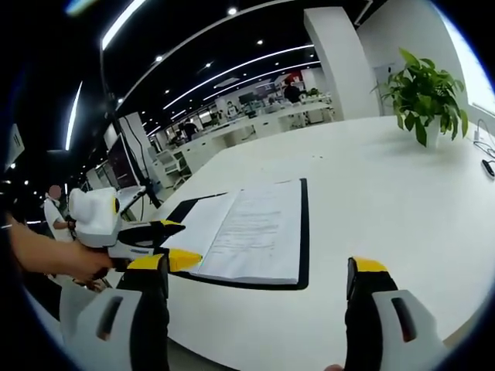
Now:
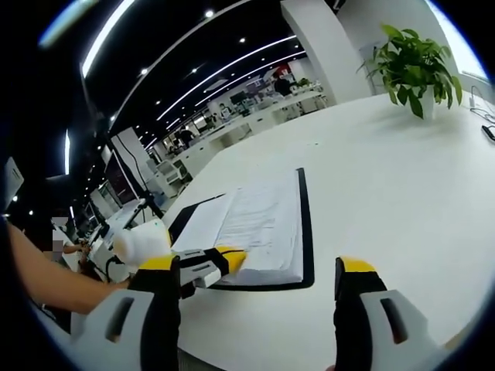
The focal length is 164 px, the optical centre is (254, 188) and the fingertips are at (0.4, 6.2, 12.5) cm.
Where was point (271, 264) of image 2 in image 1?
[270, 265]
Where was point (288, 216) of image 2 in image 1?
[289, 223]
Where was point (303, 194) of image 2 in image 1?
[304, 203]
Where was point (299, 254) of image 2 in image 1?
[296, 258]
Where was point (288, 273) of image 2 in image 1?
[286, 275]
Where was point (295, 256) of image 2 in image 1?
[293, 261]
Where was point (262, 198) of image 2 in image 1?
[265, 202]
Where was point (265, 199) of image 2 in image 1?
[268, 204]
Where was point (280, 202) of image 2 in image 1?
[282, 208]
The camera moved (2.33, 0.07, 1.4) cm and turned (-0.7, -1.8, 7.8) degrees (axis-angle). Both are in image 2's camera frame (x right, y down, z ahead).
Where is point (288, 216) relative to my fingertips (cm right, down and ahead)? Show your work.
Same point in image 1: (289, 223)
Lens distortion: small
With the camera's turn undone = (289, 223) rotated by (0.7, 1.8, -7.8) degrees = (299, 216)
Disparity in x = 299 - 288 = 11 px
Pixels from centre = 299 - 254 = 45 px
Depth = (focal length * move right - pixels from centre * move ahead) / disparity = (164 * 2.33 - 45 * 1.4) / 11 = (382.12 - 63) / 11 = 319.12 / 11 = 29.0 cm
Right of the camera ≈ 6.2 cm
Down from the camera ≈ 5.1 cm
Offset = (right, down, depth) - fingertips = (6.2, 5.1, 29.0) - (0.4, 6.2, 12.5) = (5.8, -1.1, 16.5) cm
Between the fingers? no
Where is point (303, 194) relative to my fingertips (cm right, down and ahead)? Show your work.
Same point in image 1: (304, 203)
Lens distortion: small
With the camera's turn undone = (304, 203) rotated by (0.7, 1.8, -7.8) degrees = (311, 194)
Disparity in x = 311 - 303 = 8 px, too small to triangulate
Depth ≈ 33.8 cm
Right of the camera ≈ 10.6 cm
Down from the camera ≈ 1.2 cm
Offset = (right, down, depth) - fingertips = (10.6, 1.2, 33.8) - (0.4, 6.2, 12.5) = (10.2, -5.0, 21.3) cm
Between the fingers? no
